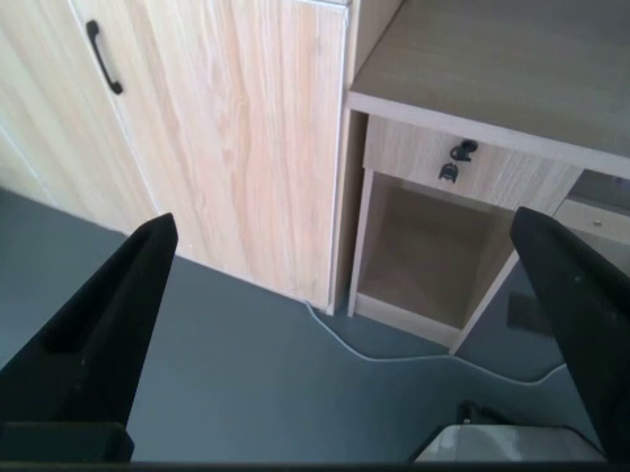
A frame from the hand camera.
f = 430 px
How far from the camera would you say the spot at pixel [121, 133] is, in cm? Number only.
84.7
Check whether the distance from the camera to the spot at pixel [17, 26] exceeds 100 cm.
no
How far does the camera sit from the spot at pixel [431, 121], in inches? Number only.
23.2
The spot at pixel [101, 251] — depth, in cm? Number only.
128.6
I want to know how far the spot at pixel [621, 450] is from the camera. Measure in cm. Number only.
8.8
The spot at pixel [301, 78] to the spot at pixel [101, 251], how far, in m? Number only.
0.963
